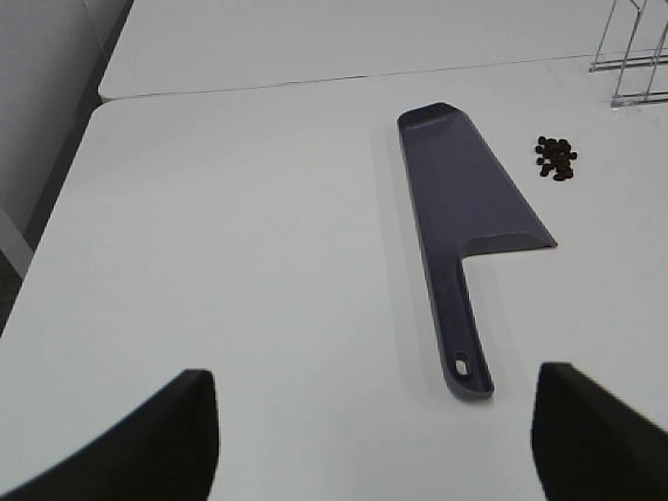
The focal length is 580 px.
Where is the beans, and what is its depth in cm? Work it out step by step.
Position in the image: (557, 157)
Edges: (537, 157), (572, 161)
Apparent span = √((572 − 537)² + (161 − 157)²) = 35 px
Real span ≈ 3.2 cm
Depth = focal length × real span ÷ apparent span = 580 × 3.2 ÷ 35 = 53.0 cm
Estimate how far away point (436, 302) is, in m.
0.443
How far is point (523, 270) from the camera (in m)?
0.465
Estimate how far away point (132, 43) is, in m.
0.758
